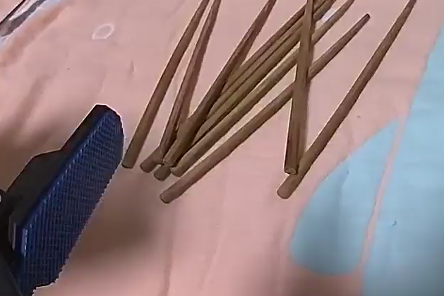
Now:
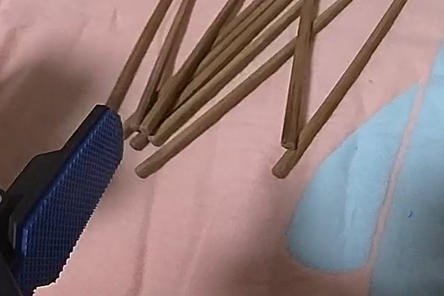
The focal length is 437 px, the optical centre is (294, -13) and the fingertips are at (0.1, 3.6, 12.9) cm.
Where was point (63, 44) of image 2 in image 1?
[85, 92]
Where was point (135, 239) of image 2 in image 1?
[161, 255]
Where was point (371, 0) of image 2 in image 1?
[359, 46]
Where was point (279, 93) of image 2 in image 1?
[281, 129]
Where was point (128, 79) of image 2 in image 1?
[149, 121]
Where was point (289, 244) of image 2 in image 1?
[290, 253]
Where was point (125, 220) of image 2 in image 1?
[151, 240]
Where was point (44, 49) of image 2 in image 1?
[68, 98]
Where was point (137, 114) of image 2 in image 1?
[159, 150]
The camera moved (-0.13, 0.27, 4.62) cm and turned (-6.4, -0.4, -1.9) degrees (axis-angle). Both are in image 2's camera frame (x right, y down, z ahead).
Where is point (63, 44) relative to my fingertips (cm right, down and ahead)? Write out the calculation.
Same point in image 1: (85, 92)
Lens distortion: too large to triangulate
Depth by eye ≈ 30.2 cm
Right of the camera ≈ -17.9 cm
Down from the camera ≈ 4.4 cm
From the fingertips = (right, down, depth) - fingertips = (-17.9, 4.4, 30.2) - (0.1, 3.6, 12.9) = (-18.0, 0.8, 17.3) cm
Between the fingers? no
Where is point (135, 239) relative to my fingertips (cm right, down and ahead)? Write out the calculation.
Same point in image 1: (161, 255)
Lens distortion: too large to triangulate
Depth by eye ≈ 18.2 cm
Right of the camera ≈ -8.0 cm
Down from the camera ≈ 12.6 cm
From the fingertips = (right, down, depth) - fingertips = (-8.0, 12.6, 18.2) - (0.1, 3.6, 12.9) = (-8.1, 9.0, 5.3) cm
Between the fingers? no
